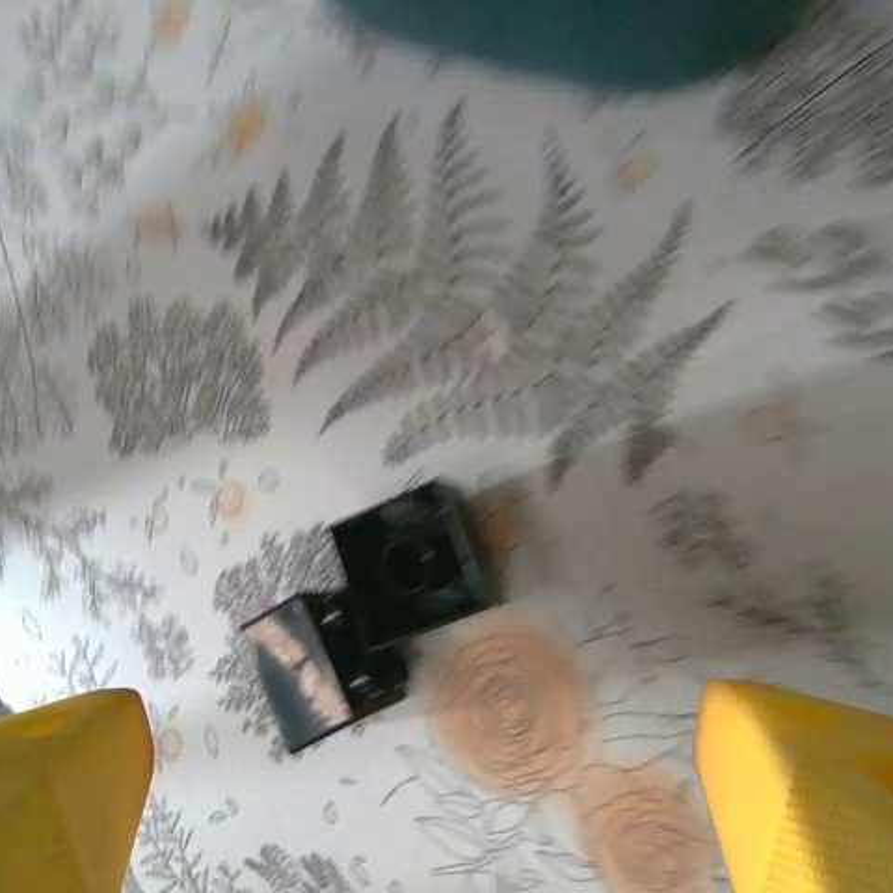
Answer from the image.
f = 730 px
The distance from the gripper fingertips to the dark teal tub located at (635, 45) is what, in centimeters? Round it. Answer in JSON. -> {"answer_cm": 18}
